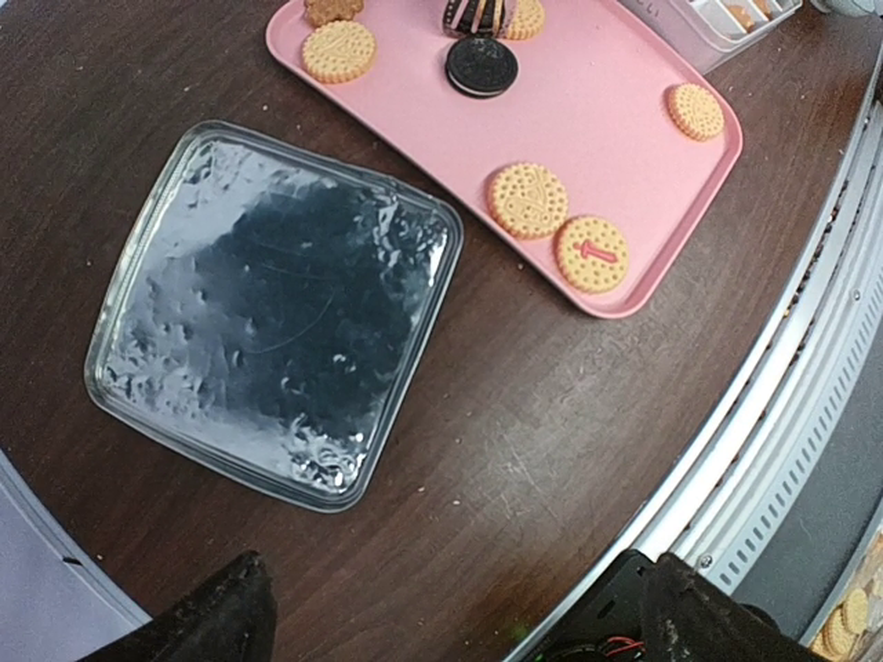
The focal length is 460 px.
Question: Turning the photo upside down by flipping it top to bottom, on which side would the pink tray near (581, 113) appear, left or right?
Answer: Right

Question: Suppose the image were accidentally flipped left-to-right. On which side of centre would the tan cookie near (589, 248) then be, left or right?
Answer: Left

